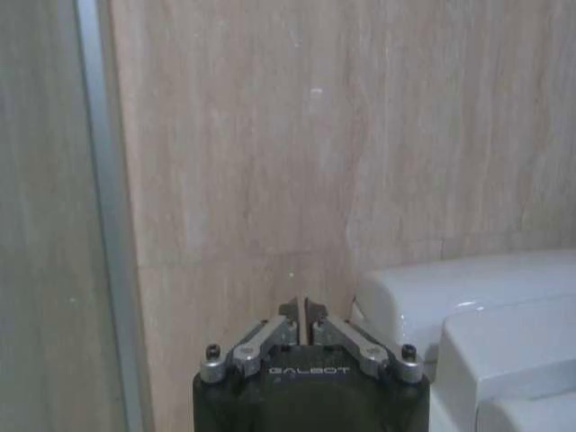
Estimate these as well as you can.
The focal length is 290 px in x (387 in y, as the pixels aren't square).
Prompt: what is distance of the point at [492, 395] to the camera
Response: 29.0 centimeters

Prompt: How far does the point at [196, 167] lie from the point of view of this shot?
Response: 47.0 centimeters

Prompt: From where this photo was taken, how far away is the point at [335, 261]?
Response: 54.8 centimeters

Prompt: Can you tell how far the point at [124, 48] is from the camera?
Response: 42.1 centimeters

